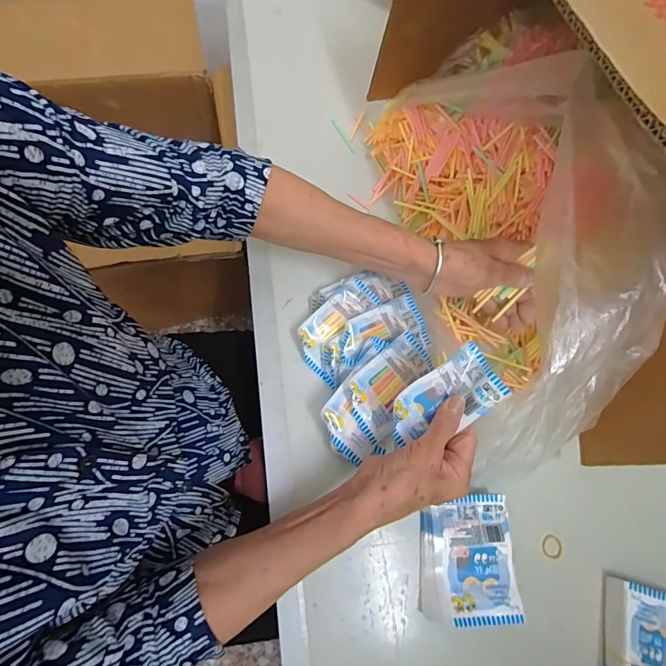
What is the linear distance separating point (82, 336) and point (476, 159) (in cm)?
46.6

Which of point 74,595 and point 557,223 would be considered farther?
point 557,223

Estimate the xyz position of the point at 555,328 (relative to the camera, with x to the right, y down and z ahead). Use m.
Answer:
(0.156, -0.003, 0.277)

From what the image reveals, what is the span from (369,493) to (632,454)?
23.7 centimetres

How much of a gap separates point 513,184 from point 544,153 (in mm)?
46

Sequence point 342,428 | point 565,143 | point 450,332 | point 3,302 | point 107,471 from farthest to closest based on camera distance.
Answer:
point 450,332
point 342,428
point 565,143
point 107,471
point 3,302

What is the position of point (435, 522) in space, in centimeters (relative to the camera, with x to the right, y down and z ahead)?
(9.7, 17.9, 37.2)

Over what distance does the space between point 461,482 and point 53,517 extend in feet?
0.94

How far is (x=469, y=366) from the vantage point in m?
0.34

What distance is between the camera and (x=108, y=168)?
10.18 inches

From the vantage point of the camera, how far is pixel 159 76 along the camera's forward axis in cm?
67.8

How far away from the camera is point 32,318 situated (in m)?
0.24

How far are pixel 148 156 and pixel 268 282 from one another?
192 millimetres

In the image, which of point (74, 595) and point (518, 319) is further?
point (518, 319)

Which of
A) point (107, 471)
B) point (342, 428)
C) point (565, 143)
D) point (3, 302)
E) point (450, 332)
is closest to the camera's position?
point (3, 302)

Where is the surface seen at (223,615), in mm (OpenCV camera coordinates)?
(-81, 210, 293)

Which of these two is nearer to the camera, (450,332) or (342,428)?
(342,428)

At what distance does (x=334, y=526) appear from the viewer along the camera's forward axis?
0.30m

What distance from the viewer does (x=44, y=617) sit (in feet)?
0.72

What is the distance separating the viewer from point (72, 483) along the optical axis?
0.838 feet

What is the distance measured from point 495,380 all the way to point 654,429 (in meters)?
0.14

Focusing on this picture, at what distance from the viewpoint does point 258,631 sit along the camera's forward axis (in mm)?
505

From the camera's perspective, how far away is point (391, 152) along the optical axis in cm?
52.4
